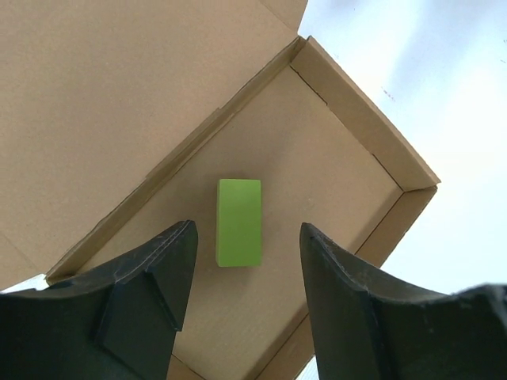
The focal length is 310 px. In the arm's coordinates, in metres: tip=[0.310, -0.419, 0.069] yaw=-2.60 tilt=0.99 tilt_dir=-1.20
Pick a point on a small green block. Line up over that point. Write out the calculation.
Small green block: at (238, 206)
Where the gripper would land: (237, 225)
Gap right in the image ≈ 0.001 m
Gap up in the image ≈ 0.011 m
Image right, in the arm's axes = (cos(yaw), sin(yaw)) = (cos(-2.60), sin(-2.60)) = (-0.857, -0.516)
Image up, in the arm's axes = (-sin(yaw), cos(yaw)) = (0.516, -0.857)
Move = gap right × image right + gap up × image up = 0.001 × (-0.857, -0.516) + 0.011 × (0.516, -0.857) = (0.005, -0.010) m
Target = tip + move = (0.310, -0.419) + (0.005, -0.010) = (0.315, -0.429) m
Distance to move = √(0.005² + (-0.010)²) = 0.011 m
Already lined up (within 0.02 m)? 0.011 < 0.02, so yes
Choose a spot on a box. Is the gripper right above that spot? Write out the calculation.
Box: at (141, 102)
Where the gripper would land: (237, 225)
Gap right in the image ≈ -0.054 m
Gap up in the image ≈ 0.067 m
Image right, in the arm's axes = (cos(yaw), sin(yaw)) = (cos(-2.60), sin(-2.60)) = (-0.857, -0.516)
Image up, in the arm's axes = (-sin(yaw), cos(yaw)) = (0.516, -0.857)
Move = gap right × image right + gap up × image up = -0.054 × (-0.857, -0.516) + 0.067 × (0.516, -0.857) = (0.081, -0.030) m
Target = tip + move = (0.310, -0.419) + (0.081, -0.030) = (0.391, -0.449) m
Distance to move = √(0.081² + (-0.030)²) = 0.086 m
Lined up (within 0.02 m)? 0.086 ≥ 0.02, so no
